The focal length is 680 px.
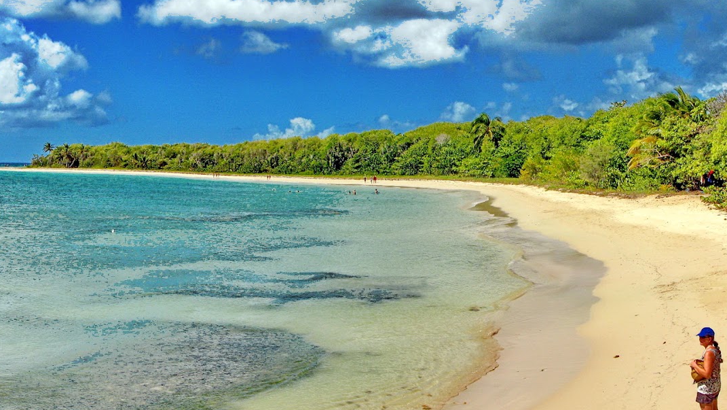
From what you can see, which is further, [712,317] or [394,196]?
[394,196]

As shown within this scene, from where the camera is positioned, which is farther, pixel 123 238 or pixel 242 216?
pixel 242 216

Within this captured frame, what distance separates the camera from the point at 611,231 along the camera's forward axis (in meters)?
25.6

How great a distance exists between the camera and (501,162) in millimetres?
79032

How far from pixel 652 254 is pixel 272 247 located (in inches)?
563

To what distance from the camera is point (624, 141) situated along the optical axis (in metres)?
48.3

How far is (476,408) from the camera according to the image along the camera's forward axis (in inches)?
351

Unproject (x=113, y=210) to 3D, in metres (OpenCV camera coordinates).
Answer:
(-17.63, 0.44, 49.55)

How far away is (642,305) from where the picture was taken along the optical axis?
13.5m

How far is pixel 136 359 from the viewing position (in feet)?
38.9

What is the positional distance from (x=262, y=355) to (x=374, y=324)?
2.70 m

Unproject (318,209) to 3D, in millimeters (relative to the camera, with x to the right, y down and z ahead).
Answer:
(-3111, 368, 48381)

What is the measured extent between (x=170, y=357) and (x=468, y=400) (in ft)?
17.9

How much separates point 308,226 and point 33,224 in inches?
586

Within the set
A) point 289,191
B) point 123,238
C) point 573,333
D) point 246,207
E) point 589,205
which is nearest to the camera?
point 573,333

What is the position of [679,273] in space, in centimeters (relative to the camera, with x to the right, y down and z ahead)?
(761, 164, 1594)

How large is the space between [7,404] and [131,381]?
1685 millimetres

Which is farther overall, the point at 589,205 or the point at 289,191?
the point at 289,191

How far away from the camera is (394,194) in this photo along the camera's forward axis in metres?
67.2

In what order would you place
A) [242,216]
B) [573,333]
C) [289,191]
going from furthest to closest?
[289,191] > [242,216] > [573,333]

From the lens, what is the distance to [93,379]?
426 inches

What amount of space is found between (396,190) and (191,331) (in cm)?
6064

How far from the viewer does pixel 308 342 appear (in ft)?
41.5
